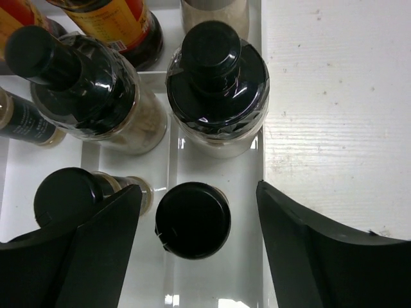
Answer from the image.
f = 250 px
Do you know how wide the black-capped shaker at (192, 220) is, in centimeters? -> 4.0 centimeters.
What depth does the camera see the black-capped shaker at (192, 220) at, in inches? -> 5.3 inches.
